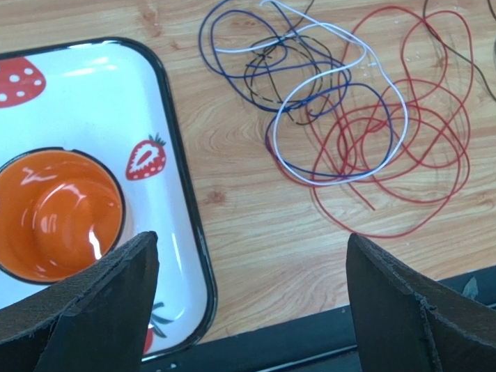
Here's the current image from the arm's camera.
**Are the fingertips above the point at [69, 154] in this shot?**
no

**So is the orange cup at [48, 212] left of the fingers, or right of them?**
left

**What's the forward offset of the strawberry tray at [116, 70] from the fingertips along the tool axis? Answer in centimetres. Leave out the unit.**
24.5

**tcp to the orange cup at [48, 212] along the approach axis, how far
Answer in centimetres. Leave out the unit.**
12.7

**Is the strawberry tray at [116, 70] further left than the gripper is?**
yes

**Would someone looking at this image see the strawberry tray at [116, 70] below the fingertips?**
no

